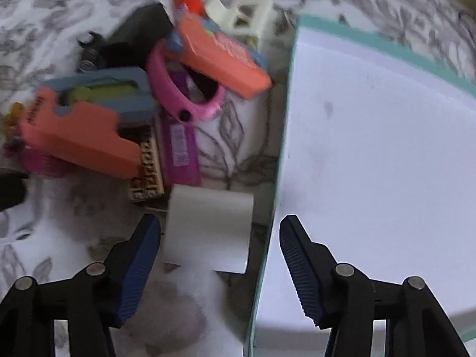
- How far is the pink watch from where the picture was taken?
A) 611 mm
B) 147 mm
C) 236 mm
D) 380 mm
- B)
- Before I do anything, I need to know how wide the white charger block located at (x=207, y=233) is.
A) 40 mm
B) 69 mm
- A)
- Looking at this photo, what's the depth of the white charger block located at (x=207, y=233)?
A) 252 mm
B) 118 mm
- B)
